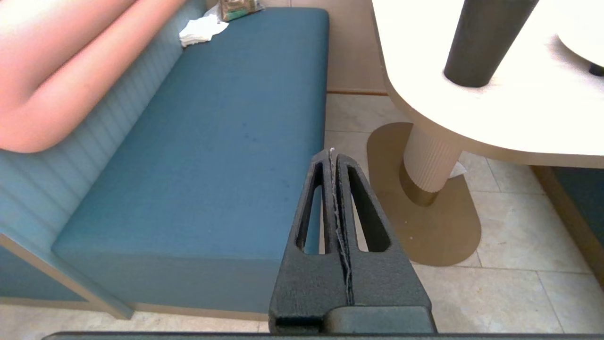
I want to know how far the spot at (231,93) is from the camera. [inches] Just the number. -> 35
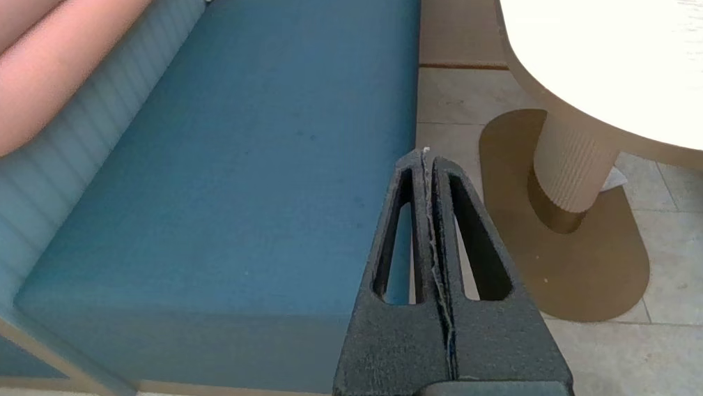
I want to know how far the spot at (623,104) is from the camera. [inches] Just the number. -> 14
